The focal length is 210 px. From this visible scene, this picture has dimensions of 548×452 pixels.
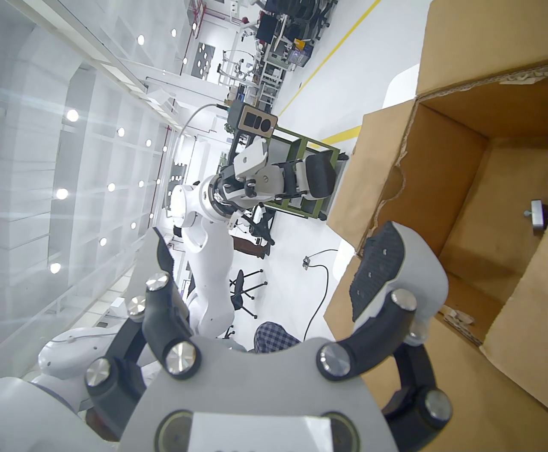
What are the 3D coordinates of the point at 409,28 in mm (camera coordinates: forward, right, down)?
(1380, 1074, -1428)

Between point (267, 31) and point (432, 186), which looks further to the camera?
point (267, 31)

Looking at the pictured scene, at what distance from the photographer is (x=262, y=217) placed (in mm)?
3505

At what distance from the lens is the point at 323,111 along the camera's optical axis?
2.583m

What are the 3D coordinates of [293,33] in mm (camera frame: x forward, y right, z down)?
(3446, 460, -3265)

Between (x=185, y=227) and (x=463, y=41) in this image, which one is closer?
(x=463, y=41)

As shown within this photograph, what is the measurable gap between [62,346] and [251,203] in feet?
1.369

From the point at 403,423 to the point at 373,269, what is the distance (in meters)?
0.050

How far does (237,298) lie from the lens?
3.205 meters

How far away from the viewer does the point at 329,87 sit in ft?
8.563

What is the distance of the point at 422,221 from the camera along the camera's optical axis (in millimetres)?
305

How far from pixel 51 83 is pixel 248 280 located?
4326 mm

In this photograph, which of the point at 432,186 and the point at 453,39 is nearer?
the point at 453,39

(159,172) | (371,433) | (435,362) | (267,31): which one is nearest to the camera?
(371,433)

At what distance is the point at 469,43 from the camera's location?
17.8 cm

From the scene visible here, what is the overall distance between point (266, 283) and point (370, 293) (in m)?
3.112

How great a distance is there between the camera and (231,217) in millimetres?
310

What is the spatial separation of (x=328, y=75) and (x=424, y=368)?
3.424m

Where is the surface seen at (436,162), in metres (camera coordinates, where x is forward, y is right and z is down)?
(0.279, 0.243, -0.080)

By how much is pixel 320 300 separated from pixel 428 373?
1.825 m

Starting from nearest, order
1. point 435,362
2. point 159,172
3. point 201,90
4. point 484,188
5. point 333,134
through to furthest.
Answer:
point 435,362, point 484,188, point 333,134, point 201,90, point 159,172

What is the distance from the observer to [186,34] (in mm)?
5219

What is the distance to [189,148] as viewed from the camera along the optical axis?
5.982 meters
